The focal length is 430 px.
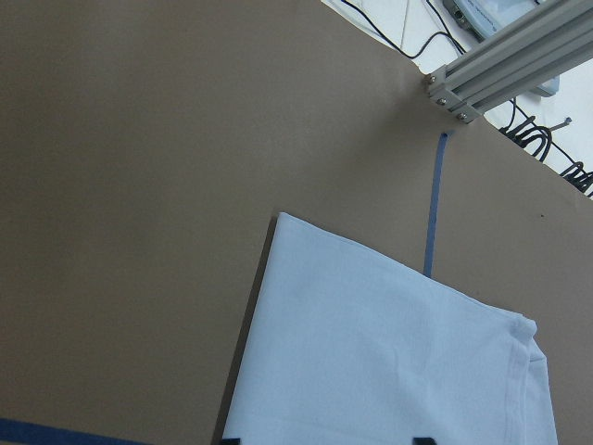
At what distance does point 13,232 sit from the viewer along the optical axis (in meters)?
0.241

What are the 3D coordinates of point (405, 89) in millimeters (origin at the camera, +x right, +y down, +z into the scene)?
(114, -143, 454)

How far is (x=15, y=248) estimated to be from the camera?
0.240m

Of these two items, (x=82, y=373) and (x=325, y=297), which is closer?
(x=82, y=373)

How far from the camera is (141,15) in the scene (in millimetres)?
314

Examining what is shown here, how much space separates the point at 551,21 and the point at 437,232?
0.203 meters

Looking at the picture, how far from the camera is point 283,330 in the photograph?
314 mm

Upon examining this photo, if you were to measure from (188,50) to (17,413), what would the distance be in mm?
262

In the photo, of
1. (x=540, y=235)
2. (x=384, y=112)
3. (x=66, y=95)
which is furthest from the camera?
(x=540, y=235)

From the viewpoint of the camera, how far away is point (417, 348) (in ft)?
1.245

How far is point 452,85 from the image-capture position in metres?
0.443

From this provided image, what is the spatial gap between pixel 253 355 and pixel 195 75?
211 mm

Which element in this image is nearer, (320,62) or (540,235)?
(320,62)

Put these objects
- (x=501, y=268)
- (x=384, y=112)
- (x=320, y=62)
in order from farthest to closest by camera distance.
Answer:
(x=501, y=268) → (x=384, y=112) → (x=320, y=62)

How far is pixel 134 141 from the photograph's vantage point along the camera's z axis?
290 millimetres

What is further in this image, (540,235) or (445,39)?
(445,39)

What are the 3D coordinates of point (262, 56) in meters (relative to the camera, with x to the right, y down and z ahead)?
(-0.029, -0.143, 0.365)

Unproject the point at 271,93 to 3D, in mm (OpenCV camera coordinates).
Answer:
(-21, -110, 361)

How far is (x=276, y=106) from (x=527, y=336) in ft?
1.186

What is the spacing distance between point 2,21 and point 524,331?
0.531 metres

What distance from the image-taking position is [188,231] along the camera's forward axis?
0.295m

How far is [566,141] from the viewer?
0.838 metres

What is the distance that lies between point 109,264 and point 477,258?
14.13 inches
